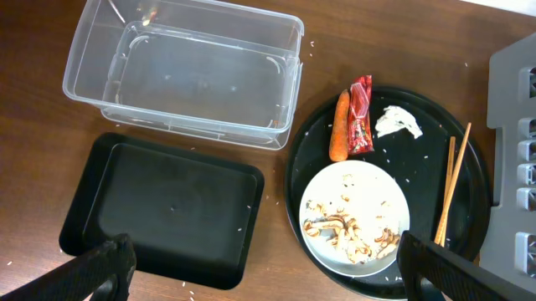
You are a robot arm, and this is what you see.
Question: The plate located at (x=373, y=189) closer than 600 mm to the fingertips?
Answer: Yes

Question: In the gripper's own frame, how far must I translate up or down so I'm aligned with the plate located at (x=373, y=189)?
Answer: Down: 191 mm

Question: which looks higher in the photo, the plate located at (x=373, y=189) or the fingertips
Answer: The plate located at (x=373, y=189)

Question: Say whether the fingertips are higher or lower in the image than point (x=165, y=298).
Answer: Higher

